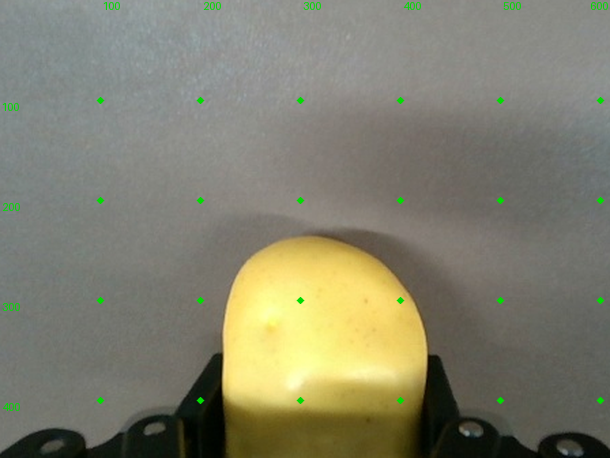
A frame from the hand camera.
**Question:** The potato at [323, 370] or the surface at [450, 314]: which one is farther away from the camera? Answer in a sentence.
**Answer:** The surface at [450, 314] is further.

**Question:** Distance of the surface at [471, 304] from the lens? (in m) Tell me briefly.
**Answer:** 0.151 metres.

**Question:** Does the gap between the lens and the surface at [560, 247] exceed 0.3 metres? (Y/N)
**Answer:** N

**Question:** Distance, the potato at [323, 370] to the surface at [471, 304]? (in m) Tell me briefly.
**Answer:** Best guess: 0.051 metres.

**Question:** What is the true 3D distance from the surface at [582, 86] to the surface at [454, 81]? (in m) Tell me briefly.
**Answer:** Looks like 0.034 metres.

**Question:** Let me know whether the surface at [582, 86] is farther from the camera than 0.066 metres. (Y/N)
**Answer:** Y

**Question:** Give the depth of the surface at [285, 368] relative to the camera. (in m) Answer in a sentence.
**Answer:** I'd say 0.130 metres.

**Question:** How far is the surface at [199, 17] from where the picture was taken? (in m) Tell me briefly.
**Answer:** Close to 0.146 metres.

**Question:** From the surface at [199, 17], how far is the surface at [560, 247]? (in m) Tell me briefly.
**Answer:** roughly 0.119 metres

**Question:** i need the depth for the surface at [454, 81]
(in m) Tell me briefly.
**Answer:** Around 0.138 metres.

